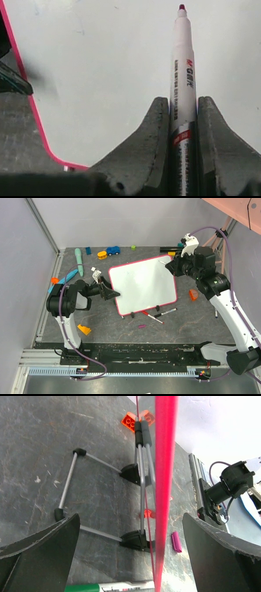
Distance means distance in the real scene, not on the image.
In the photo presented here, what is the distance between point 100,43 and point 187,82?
0.25 meters

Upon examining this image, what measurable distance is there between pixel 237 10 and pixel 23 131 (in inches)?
15.16

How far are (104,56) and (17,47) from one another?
0.11 meters

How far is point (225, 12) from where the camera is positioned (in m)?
0.30

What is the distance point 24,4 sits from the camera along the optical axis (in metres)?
0.39

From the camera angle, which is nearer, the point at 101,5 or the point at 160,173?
the point at 160,173

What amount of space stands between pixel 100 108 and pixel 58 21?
0.346 ft

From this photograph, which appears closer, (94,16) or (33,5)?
(94,16)

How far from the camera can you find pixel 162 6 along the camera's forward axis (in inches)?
12.67

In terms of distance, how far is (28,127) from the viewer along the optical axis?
57.2 cm

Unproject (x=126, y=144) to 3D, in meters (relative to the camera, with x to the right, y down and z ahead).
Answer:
(-0.001, 0.012, 0.100)

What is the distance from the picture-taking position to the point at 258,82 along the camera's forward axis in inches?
12.62

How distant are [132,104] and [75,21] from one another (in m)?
0.10

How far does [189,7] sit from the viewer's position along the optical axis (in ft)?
1.02

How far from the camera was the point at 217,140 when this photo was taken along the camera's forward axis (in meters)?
0.10

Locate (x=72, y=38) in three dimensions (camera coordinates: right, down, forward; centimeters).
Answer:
(-5.6, -6.0, 38.8)

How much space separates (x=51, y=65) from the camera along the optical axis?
424 millimetres

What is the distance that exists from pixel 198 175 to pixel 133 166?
29 mm

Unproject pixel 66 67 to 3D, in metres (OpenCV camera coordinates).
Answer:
(-0.066, -0.033, 0.416)

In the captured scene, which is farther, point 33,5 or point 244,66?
point 33,5

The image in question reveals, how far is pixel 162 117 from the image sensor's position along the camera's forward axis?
0.394 feet

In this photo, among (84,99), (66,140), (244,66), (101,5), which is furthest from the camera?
(66,140)

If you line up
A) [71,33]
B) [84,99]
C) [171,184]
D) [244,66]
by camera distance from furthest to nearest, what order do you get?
[84,99] → [71,33] → [244,66] → [171,184]
